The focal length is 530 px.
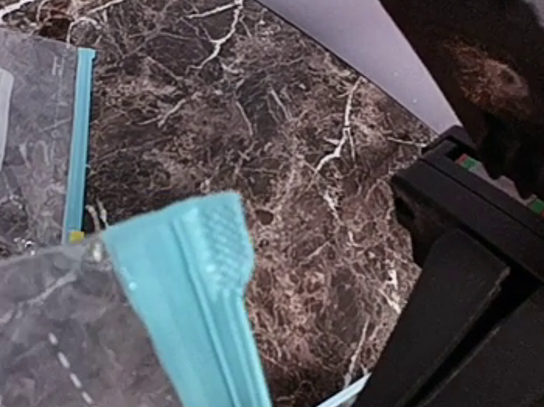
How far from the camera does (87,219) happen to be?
370mm

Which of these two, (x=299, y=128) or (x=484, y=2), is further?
(x=299, y=128)

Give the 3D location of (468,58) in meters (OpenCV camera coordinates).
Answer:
(0.027, -0.019, 0.068)

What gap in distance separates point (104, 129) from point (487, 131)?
382 millimetres

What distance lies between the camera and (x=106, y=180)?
395 millimetres

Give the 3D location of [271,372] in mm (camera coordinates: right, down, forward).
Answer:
(2, 121, 373)

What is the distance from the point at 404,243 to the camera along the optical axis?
51.6 cm

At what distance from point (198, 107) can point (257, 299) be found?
19.0cm

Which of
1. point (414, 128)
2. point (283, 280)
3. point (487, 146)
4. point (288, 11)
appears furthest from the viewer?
point (288, 11)

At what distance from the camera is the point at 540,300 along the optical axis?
0.325 feet

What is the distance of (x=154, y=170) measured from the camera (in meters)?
0.422

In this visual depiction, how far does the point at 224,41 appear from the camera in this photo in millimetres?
563

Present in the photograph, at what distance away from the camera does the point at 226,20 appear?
58.7 cm

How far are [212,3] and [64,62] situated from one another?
0.224 meters

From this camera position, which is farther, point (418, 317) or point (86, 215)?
point (86, 215)

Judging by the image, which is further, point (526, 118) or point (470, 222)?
point (470, 222)

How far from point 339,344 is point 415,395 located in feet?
1.051

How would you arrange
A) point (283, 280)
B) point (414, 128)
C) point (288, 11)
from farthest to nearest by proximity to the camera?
point (288, 11), point (414, 128), point (283, 280)

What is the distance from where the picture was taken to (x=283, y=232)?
1.479 ft

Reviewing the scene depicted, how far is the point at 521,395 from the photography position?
0.092m

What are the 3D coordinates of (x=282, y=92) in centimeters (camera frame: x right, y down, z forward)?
(1.2, -11.6, 55.6)

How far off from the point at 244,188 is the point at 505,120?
1.258ft

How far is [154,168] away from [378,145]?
269 millimetres
